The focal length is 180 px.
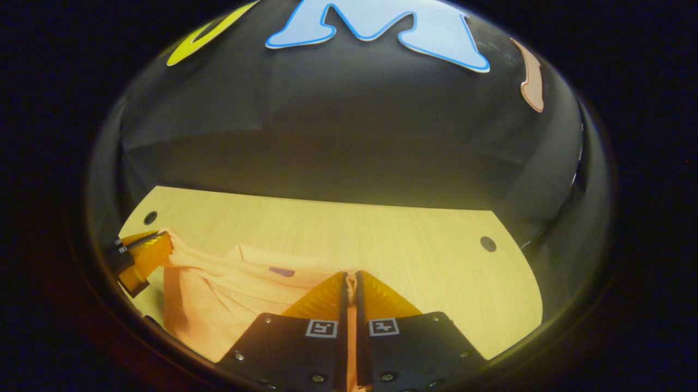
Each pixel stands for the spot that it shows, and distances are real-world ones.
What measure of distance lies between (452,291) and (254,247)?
345 millimetres

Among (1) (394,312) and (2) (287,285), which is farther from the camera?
(2) (287,285)

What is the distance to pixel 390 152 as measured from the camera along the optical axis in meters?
0.285

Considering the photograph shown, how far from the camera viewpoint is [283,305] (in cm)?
17.7

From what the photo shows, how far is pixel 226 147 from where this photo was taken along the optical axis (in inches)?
10.06

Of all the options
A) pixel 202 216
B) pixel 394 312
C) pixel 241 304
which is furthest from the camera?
pixel 202 216

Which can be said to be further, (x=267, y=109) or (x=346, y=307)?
(x=267, y=109)

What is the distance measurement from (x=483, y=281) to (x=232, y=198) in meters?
0.575

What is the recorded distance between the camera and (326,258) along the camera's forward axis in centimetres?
26.3

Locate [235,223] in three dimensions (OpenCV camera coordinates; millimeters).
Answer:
(-224, 51, 286)

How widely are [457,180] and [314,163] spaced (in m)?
0.305

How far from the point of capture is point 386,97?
0.692ft

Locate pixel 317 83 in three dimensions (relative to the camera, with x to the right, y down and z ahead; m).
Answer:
(-0.047, -0.190, 0.194)

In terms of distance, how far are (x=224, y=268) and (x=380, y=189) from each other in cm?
32.7

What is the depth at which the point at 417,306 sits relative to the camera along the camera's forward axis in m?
0.200

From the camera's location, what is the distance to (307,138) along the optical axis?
0.261 metres

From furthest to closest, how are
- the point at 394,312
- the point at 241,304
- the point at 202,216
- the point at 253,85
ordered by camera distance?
the point at 202,216 > the point at 253,85 > the point at 241,304 > the point at 394,312

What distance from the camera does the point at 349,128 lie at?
0.825 feet

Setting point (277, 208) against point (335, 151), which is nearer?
point (335, 151)

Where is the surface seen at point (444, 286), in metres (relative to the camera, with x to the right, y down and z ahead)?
(0.159, 0.164, 0.230)

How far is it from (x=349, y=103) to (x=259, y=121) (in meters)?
0.148

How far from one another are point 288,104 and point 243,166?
0.166 metres

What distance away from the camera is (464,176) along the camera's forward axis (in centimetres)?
32.7
